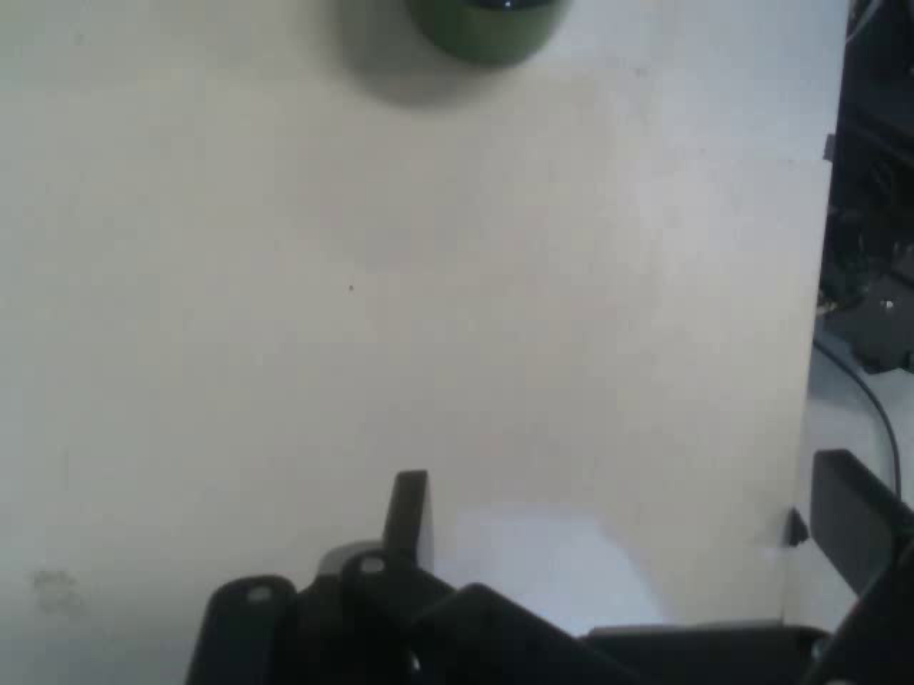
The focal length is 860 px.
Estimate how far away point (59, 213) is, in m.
0.381
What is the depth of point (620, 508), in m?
0.397
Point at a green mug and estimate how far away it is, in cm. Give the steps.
Location: (486, 22)
Opposite edges: (420, 33), (553, 33)
Size in the image = 553 - 420 = 133 px
Physical size ≈ 6.0 cm
Distance = focal length · physical size / size in the image = 860 · 6.0 / 133 = 38.8 cm
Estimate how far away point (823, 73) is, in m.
0.417
